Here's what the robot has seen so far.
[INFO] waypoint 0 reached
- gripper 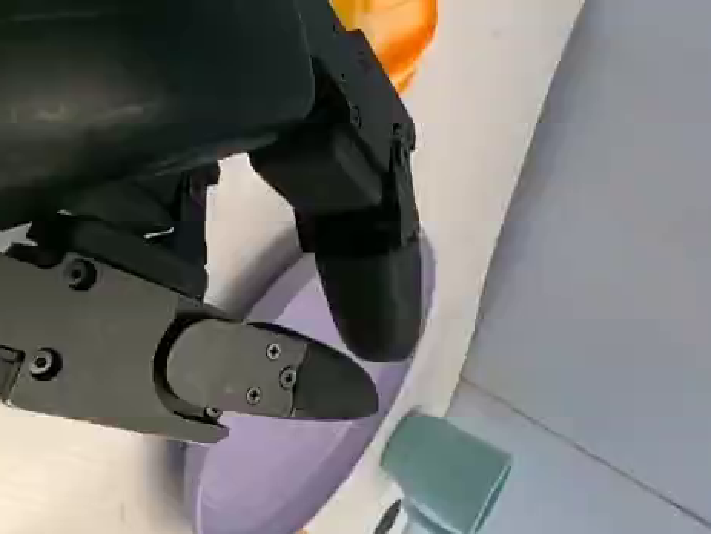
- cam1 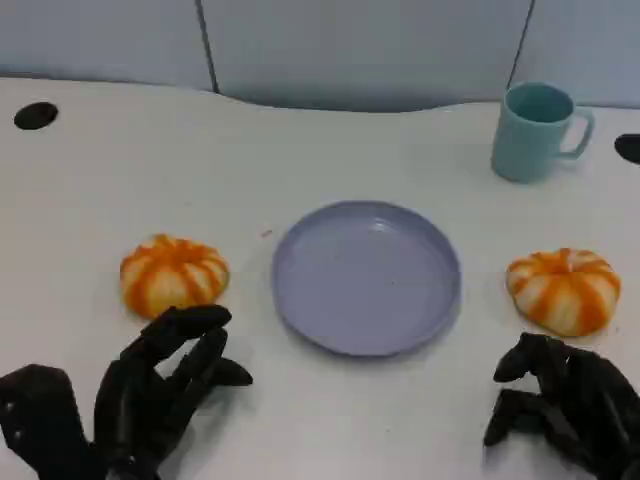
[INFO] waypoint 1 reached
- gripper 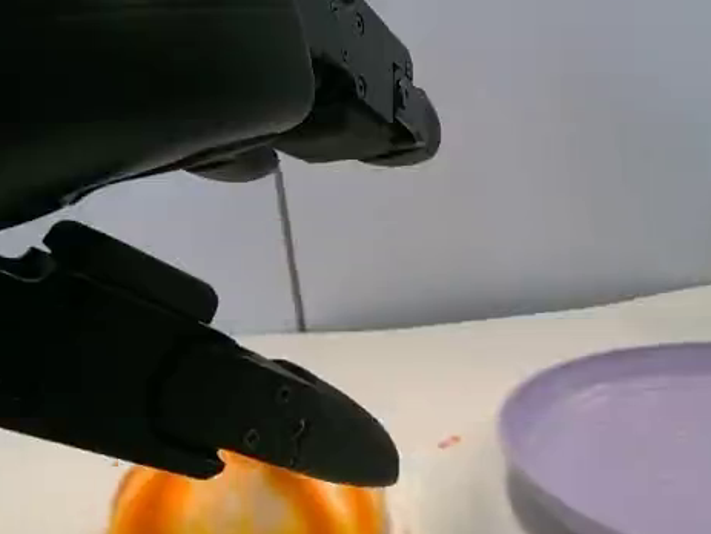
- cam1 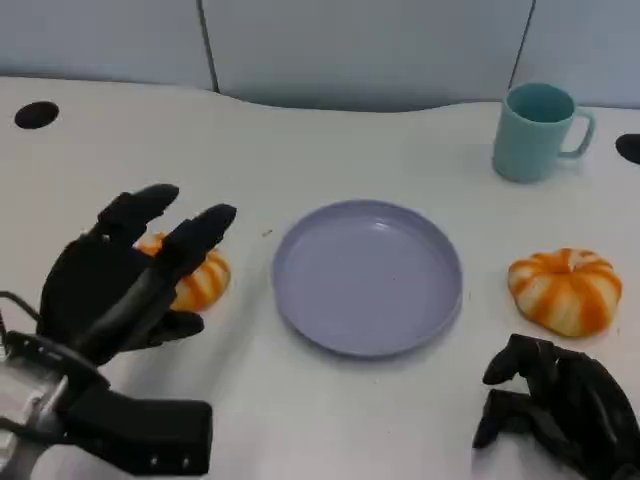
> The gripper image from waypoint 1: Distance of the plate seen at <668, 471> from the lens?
24.6 cm
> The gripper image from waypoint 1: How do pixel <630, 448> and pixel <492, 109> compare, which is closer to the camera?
Pixel <630, 448>
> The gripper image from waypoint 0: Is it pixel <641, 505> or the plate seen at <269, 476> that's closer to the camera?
The plate seen at <269, 476>
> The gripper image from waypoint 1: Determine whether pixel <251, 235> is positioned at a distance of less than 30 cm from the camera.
No
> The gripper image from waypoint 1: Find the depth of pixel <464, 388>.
37.1 cm
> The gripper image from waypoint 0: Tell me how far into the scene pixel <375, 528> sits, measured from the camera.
62.8 cm
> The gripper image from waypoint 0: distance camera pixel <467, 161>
41.2 cm
